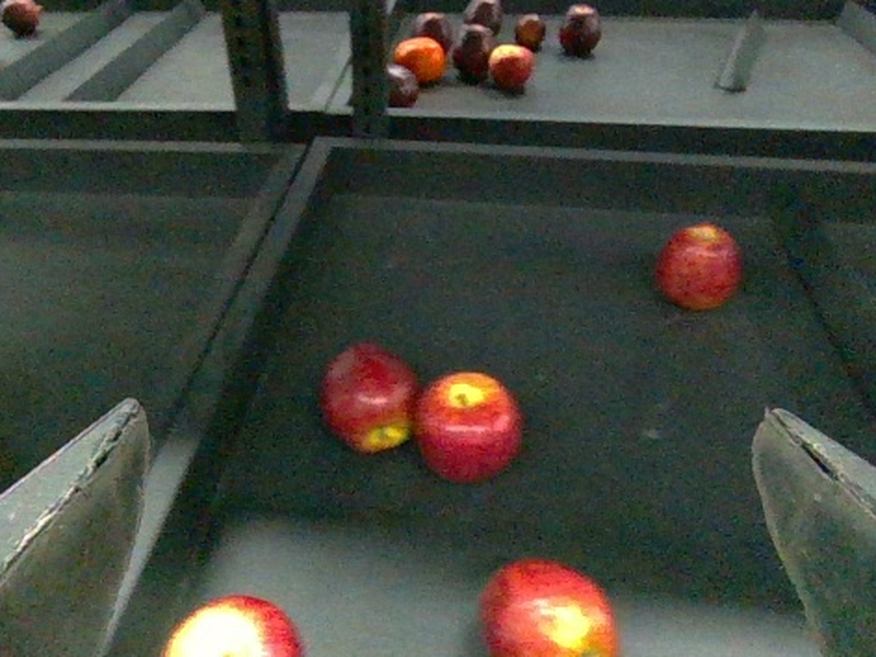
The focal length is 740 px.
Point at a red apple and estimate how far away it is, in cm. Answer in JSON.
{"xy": [548, 628], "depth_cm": 43.3}
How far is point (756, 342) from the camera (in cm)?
73.2
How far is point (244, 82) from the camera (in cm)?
97.6
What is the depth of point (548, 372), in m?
0.703
